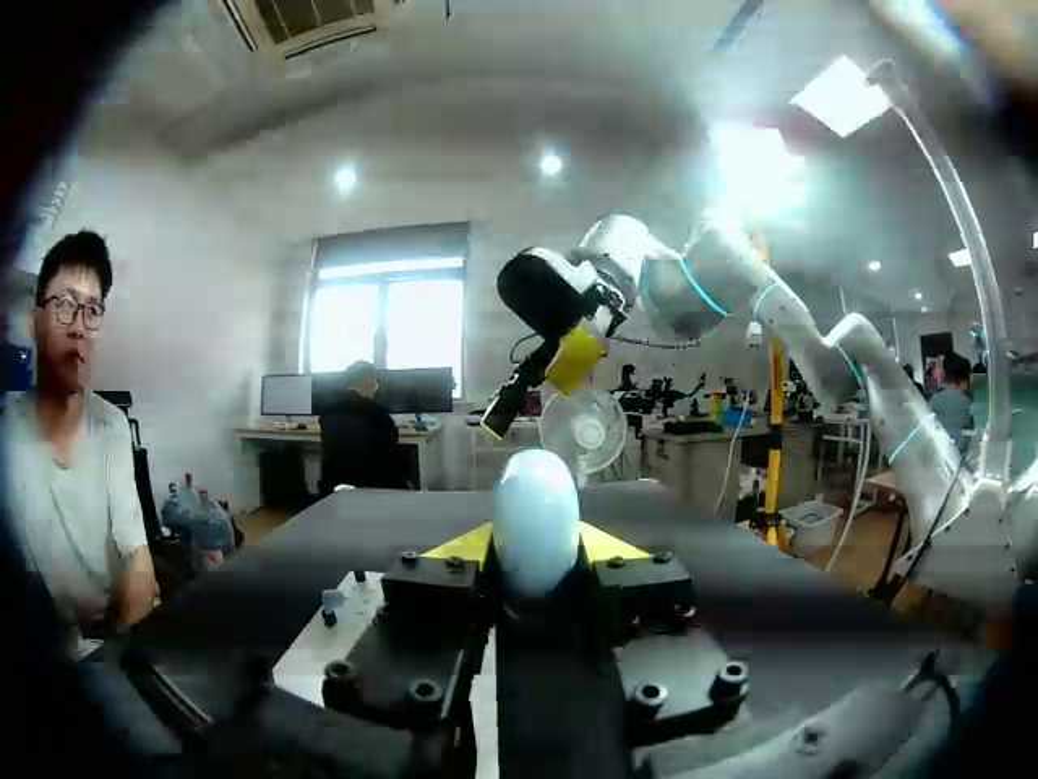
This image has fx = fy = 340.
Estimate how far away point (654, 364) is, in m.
2.729
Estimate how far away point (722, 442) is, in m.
1.456
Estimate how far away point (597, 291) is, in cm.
24.9
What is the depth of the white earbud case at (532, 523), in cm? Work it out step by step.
Physical size ≈ 2.7 cm
Opposite edges: (493, 523), (578, 523)
Apparent size = 578 - 493 = 85 px
Distance from the camera = focal length × physical size / apparent size = 340 × 2.7 / 85 = 10.8 cm
